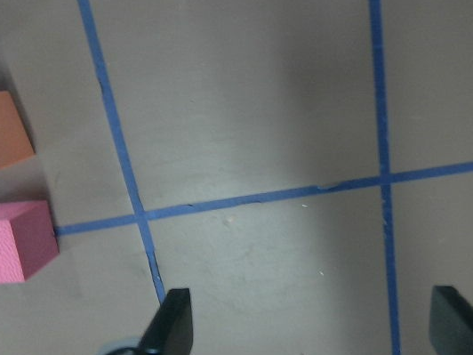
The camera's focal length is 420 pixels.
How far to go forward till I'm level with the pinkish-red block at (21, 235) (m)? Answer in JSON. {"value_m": 0.194}
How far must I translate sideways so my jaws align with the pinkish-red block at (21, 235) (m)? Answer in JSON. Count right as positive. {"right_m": -0.243}
